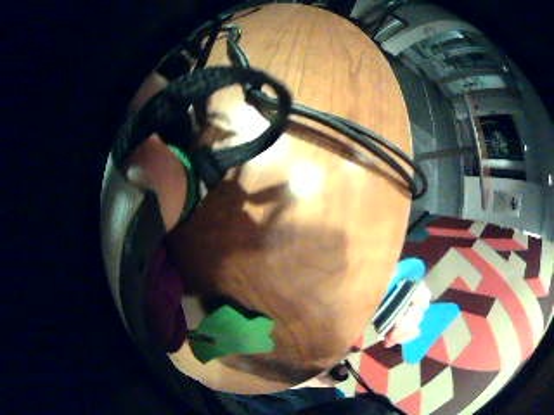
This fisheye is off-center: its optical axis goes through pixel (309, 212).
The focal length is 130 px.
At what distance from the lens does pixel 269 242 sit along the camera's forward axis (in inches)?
2.19

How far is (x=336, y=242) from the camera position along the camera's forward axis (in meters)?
0.066

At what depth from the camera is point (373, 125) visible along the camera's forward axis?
7.0cm

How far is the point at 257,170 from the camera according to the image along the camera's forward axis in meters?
0.053

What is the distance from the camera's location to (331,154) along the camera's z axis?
2.46 inches

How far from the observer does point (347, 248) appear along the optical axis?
69 millimetres

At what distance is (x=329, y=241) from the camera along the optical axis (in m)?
0.065

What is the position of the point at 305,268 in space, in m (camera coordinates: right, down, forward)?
(-0.002, 0.028, 0.061)

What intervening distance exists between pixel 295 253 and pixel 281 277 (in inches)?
0.55

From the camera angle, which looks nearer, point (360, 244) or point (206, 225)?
point (206, 225)

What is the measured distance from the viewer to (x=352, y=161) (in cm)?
6.6

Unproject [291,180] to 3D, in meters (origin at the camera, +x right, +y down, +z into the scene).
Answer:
(-0.008, -0.014, 0.057)

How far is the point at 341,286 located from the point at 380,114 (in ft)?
0.385

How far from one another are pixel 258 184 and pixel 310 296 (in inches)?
2.47

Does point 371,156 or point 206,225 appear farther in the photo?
point 371,156

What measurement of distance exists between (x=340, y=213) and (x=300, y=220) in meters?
0.021

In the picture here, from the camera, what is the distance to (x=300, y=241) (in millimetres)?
61

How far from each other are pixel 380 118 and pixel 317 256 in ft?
0.328

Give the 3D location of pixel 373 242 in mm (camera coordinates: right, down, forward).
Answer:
(38, 19, 73)

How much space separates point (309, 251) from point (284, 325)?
5.0 centimetres
